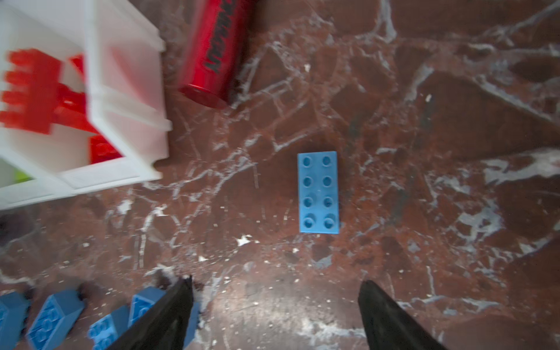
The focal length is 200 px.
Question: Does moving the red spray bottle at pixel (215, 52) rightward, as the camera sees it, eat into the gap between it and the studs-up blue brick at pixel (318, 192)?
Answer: yes

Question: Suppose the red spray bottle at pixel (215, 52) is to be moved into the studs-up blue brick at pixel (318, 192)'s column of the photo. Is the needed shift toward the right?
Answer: yes

